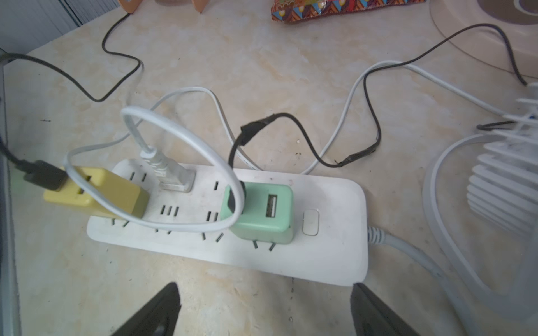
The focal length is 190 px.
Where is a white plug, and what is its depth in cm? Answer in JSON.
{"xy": [176, 177], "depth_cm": 14.8}
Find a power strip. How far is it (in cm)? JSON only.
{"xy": [326, 254], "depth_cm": 13.0}
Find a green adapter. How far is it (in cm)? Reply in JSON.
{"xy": [264, 223], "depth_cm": 10.0}
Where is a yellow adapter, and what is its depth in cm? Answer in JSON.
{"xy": [127, 196], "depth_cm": 14.1}
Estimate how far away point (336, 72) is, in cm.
22.4
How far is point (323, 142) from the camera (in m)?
0.193
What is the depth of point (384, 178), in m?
0.172
